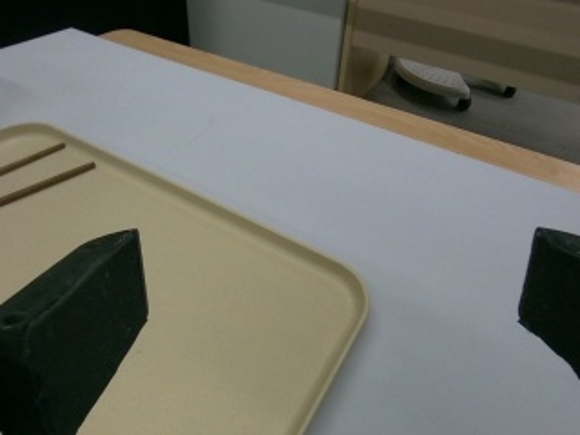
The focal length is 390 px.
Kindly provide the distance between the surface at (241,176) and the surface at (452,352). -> 21.7 centimeters
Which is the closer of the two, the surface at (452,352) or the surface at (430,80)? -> The surface at (452,352)
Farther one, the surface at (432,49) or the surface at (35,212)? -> The surface at (432,49)
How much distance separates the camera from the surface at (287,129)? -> 41.3 centimeters
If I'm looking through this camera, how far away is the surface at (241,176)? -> 35.0 centimeters
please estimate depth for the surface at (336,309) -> 25.0 centimeters
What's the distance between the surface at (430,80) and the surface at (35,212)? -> 169.1 centimeters
